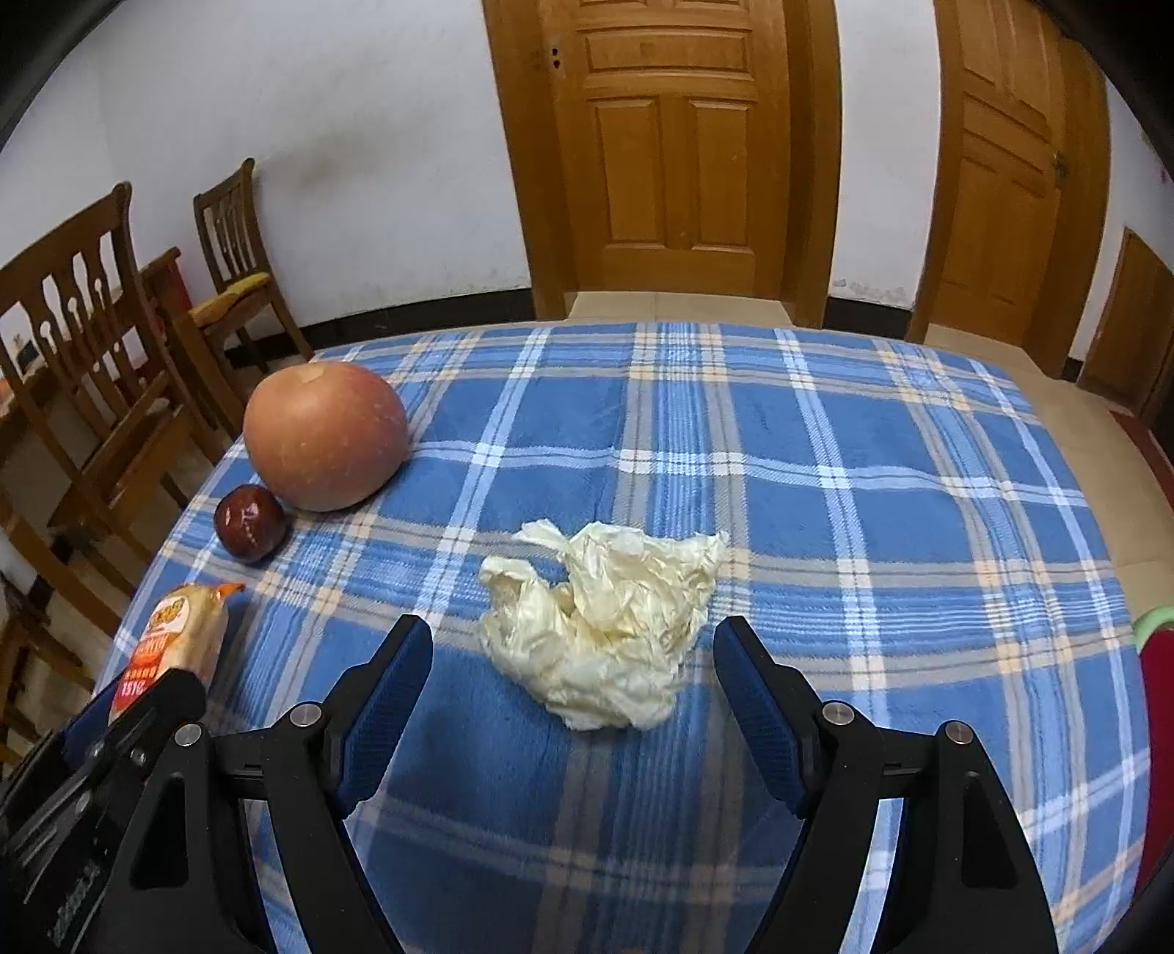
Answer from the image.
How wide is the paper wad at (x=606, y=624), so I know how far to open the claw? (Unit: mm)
55 millimeters

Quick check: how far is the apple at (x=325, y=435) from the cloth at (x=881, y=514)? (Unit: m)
0.223 meters

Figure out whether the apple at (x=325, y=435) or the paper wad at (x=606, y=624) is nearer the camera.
the paper wad

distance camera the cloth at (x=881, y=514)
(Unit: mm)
152 millimeters

